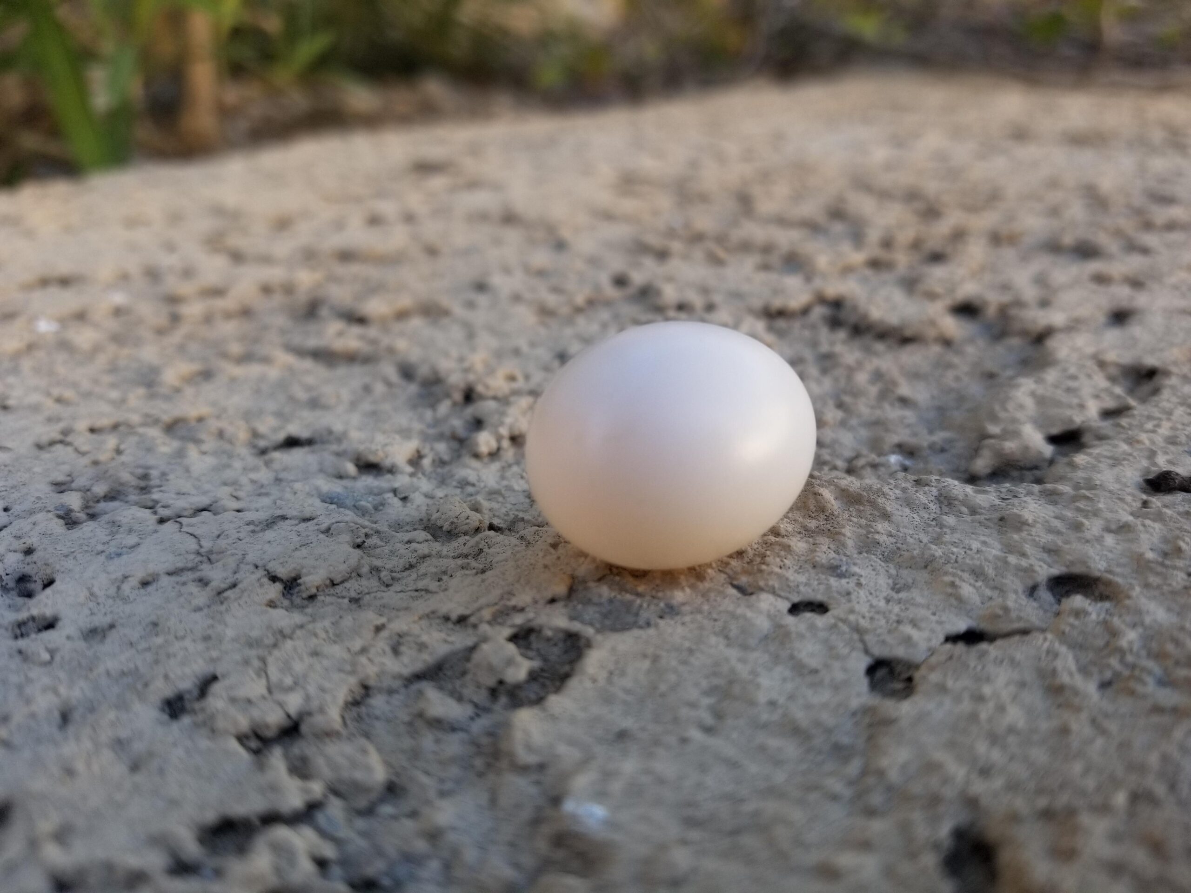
[INFO] the spot at (307, 578) to the white egg at (671, 444) straight line: 2.3cm.
[INFO] depth of the spot at (239, 432): 11.3cm.
[INFO] sensor-to-white egg at (671, 444) distance: 8.8cm.
